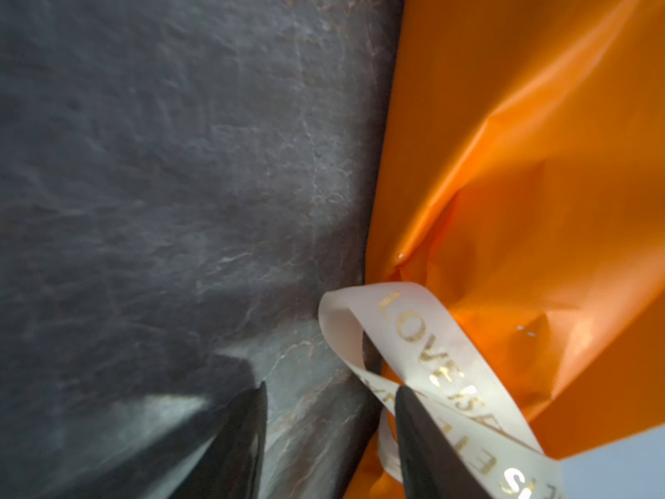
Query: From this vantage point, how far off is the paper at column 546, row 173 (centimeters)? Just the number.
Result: 7.9
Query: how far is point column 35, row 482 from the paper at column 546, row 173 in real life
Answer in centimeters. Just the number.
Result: 14.2
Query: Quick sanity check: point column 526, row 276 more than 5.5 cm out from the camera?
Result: yes
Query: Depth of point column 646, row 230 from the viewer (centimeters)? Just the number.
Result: 7.2
